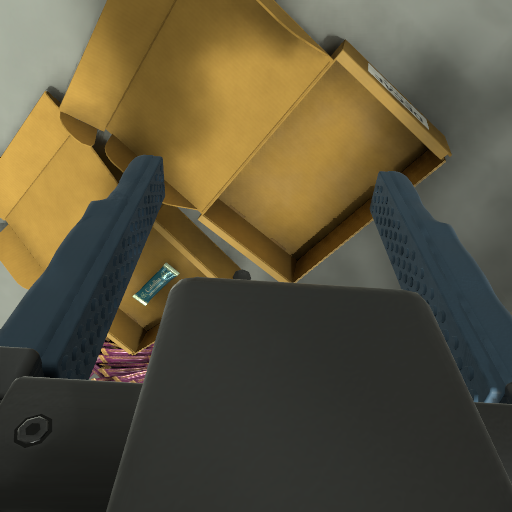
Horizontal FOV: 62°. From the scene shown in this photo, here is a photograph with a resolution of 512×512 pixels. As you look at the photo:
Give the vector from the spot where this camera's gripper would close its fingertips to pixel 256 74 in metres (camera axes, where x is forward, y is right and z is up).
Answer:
(0.180, -0.005, 0.119)

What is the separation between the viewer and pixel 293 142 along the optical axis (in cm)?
41.4

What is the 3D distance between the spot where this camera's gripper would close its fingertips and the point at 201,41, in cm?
23.7

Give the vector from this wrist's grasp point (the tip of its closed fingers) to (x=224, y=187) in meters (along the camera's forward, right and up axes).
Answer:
(0.243, -0.035, 0.037)

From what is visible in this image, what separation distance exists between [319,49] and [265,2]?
0.051 metres

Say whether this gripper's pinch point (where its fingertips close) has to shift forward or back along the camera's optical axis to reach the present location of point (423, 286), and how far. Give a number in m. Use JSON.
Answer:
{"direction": "back", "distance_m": 0.053}

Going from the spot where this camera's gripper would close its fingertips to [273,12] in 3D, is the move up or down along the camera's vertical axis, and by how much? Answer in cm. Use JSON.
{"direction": "up", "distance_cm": 13.9}

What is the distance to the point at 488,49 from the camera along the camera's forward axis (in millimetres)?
338

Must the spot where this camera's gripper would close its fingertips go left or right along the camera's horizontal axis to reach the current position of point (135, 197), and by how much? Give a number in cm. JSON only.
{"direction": "left", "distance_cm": 4.3}

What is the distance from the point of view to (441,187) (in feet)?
1.347

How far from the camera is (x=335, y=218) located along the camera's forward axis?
0.453 meters

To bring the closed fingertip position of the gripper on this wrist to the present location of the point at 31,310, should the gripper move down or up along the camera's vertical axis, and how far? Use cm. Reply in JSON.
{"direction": "down", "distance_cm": 3.9}

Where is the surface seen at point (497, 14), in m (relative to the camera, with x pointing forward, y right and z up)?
(0.324, 0.183, 0.183)

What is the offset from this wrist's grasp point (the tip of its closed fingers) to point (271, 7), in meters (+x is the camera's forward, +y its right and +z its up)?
(0.133, 0.006, 0.145)

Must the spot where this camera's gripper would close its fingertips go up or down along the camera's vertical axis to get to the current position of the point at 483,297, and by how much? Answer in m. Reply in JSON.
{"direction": "down", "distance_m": 0.038}

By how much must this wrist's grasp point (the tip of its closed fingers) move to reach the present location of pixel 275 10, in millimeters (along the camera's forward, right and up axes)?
(135, 8, 144)

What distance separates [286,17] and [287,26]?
20 millimetres

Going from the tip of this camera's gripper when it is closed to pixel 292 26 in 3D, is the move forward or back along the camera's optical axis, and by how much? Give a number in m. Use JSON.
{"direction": "forward", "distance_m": 0.139}

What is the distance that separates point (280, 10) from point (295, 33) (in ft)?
0.092

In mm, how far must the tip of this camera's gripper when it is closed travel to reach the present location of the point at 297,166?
271
